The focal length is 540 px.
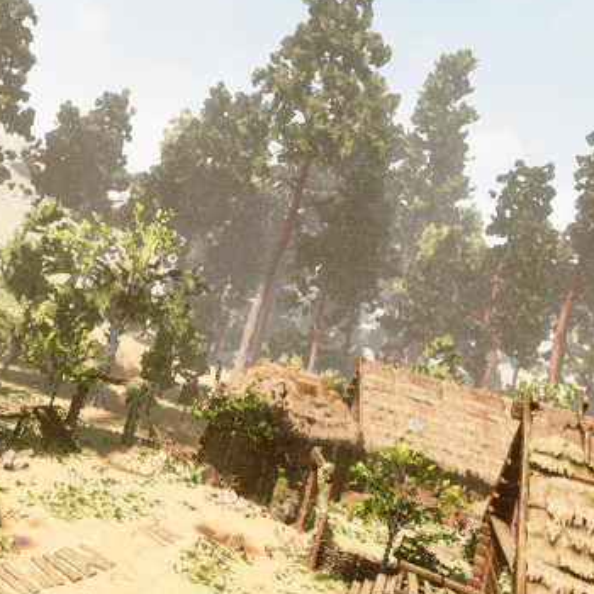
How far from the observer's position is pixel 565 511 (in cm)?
1475

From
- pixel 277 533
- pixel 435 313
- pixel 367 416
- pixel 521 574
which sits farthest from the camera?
pixel 435 313

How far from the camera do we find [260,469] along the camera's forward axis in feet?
91.5

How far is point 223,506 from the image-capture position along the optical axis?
79.7ft

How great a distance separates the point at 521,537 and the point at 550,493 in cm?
162

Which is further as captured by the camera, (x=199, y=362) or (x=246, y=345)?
(x=246, y=345)

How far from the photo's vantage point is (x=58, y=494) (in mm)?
19403

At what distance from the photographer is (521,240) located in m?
73.6

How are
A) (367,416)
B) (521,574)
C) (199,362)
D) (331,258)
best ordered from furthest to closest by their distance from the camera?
(331,258)
(199,362)
(367,416)
(521,574)

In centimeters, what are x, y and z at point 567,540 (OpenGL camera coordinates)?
(626, -574, -1425)

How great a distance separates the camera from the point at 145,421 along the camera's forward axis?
37.9m

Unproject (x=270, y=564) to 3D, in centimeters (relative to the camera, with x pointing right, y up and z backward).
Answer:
(-109, -956, -1998)

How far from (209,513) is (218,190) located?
55997 millimetres

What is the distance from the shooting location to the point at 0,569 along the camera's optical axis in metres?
13.9

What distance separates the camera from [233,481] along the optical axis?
2622 cm

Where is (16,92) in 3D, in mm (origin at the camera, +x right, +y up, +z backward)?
(-29211, 21275, -51925)

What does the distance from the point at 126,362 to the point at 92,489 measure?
36.7 meters

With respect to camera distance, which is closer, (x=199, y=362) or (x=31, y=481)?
(x=31, y=481)

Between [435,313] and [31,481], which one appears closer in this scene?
[31,481]

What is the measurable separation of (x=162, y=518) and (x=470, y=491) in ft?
64.4

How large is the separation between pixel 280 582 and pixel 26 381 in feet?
87.1

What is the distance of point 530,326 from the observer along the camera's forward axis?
227ft

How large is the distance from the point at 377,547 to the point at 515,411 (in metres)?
11.3
